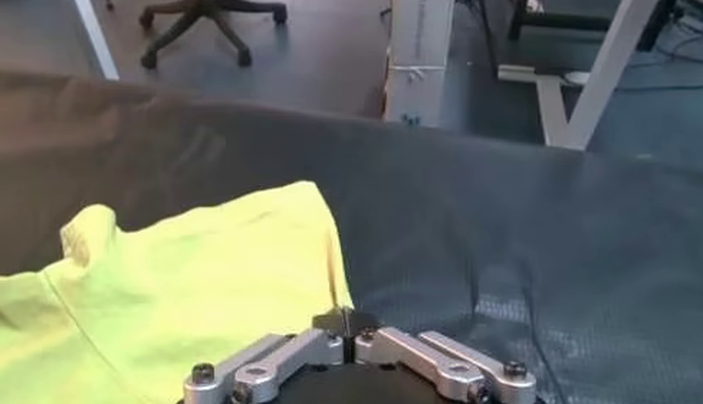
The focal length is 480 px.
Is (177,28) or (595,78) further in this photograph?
(177,28)

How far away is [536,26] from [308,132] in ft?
6.479

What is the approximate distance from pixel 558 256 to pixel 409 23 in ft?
2.532

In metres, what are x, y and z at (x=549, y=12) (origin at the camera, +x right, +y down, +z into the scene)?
(0.866, -0.833, 2.143)

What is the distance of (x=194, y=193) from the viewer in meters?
0.286

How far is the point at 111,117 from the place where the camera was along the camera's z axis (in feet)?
1.096

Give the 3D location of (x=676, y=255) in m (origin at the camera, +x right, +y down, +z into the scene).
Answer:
(0.170, 0.028, 0.259)

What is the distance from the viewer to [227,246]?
267 mm

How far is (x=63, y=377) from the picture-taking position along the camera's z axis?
0.739ft

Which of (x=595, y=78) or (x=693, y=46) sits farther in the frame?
(x=693, y=46)

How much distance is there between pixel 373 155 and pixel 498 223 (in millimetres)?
88

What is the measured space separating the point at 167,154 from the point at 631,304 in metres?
0.281

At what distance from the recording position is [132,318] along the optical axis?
242 millimetres

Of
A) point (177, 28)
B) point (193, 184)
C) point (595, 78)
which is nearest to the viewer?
point (193, 184)

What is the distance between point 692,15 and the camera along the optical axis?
6.836ft

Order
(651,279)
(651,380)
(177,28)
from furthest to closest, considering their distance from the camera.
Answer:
1. (177,28)
2. (651,279)
3. (651,380)

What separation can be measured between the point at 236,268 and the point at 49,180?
0.472ft

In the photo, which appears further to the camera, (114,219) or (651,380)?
(114,219)

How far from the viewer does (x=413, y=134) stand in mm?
323

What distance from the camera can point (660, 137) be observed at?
61.73 inches

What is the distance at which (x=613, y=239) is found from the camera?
265 mm

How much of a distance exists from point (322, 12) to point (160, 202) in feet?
6.838

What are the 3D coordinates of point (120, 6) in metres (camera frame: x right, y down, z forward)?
(-1.100, -0.927, 2.180)
